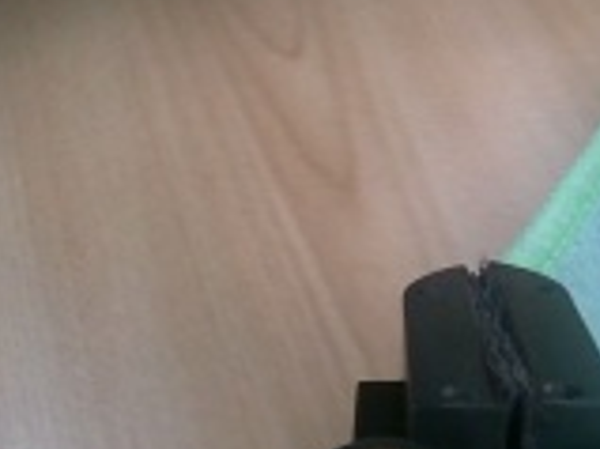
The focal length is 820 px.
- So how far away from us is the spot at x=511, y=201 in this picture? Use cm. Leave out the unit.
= 16.7
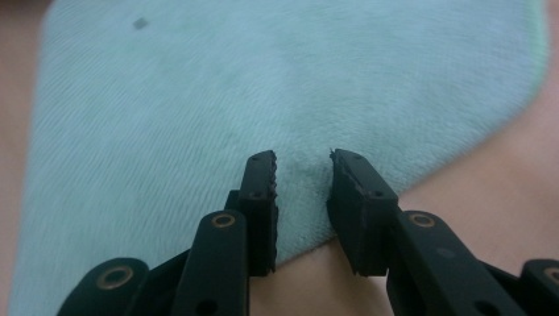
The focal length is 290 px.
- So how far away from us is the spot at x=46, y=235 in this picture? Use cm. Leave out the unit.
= 9.7
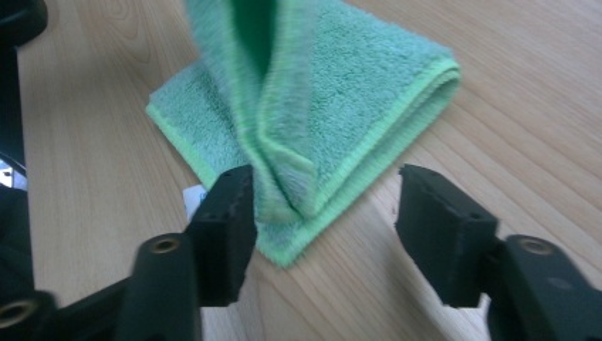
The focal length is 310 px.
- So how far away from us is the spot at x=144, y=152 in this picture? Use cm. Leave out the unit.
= 17.9
